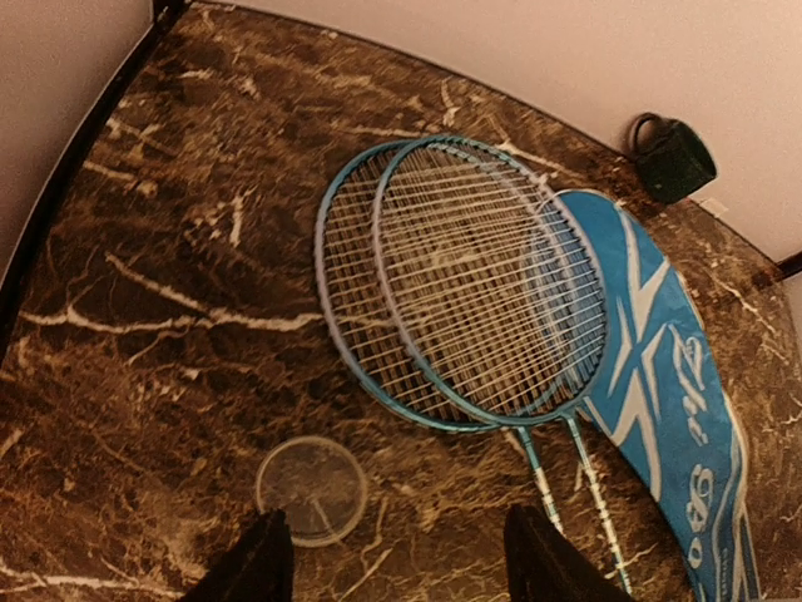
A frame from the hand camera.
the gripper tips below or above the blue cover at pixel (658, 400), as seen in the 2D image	Below.
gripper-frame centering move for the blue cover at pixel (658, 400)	24.4 cm to the right, 13.3 cm down.
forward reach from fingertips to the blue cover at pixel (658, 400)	21.2 cm.
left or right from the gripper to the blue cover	Right.
